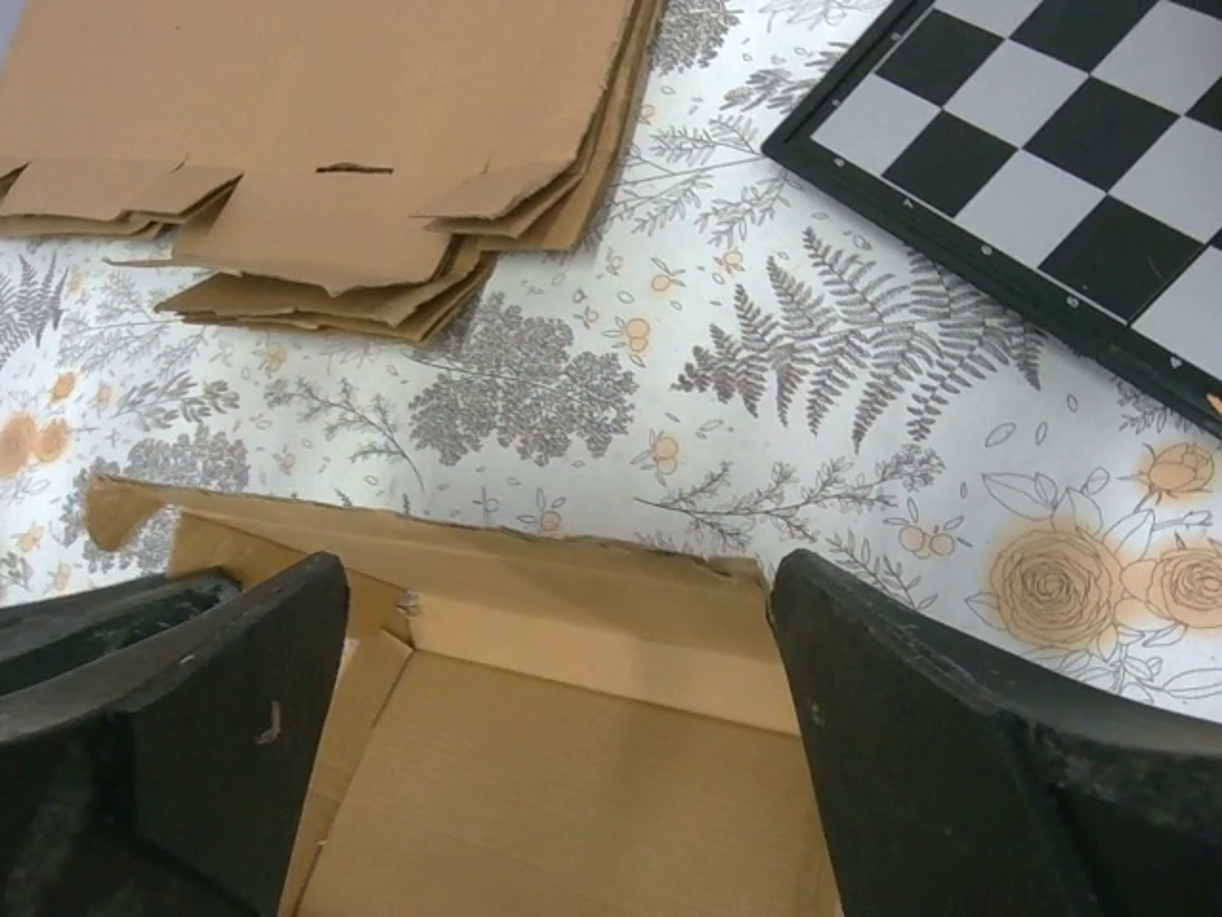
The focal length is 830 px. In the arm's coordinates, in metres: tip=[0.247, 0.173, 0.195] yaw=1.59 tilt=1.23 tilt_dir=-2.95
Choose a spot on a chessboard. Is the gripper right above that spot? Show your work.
Chessboard: at (1053, 134)
Spot straight below the gripper: (760, 649)
Gap right in the image ≈ 0.122 m
Gap up in the image ≈ 0.183 m
Image right, in the arm's axes = (cos(yaw), sin(yaw)) = (cos(1.59), sin(1.59)) = (-0.019, 1.000)
Image up, in the arm's axes = (-sin(yaw), cos(yaw)) = (-1.000, -0.019)
Move = gap right · image right + gap up · image up = 0.122 · (-0.019, 1.000) + 0.183 · (-1.000, -0.019) = (-0.185, 0.119) m
Target = tip + move = (0.247, 0.173) + (-0.185, 0.119) = (0.062, 0.292) m
Distance to move = √((-0.185)² + 0.119²) = 0.220 m
Lined up (within 0.02 m)? 0.220 ≥ 0.02, so no
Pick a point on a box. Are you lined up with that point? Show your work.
Box: at (564, 768)
Spot straight below the gripper: (760, 649)
Gap right in the image ≈ -0.081 m
Gap up in the image ≈ -0.040 m
Image right, in the arm's axes = (cos(yaw), sin(yaw)) = (cos(1.59), sin(1.59)) = (-0.019, 1.000)
Image up, in the arm's axes = (-sin(yaw), cos(yaw)) = (-1.000, -0.019)
Move = gap right · image right + gap up · image up = -0.081 · (-0.019, 1.000) + (-0.040) · (-1.000, -0.019) = (0.042, -0.080) m
Target = tip + move = (0.247, 0.173) + (0.042, -0.080) = (0.289, 0.093) m
Distance to move = √(0.042² + (-0.080)²) = 0.090 m
Lined up (within 0.02 m)? 0.090 ≥ 0.02, so no
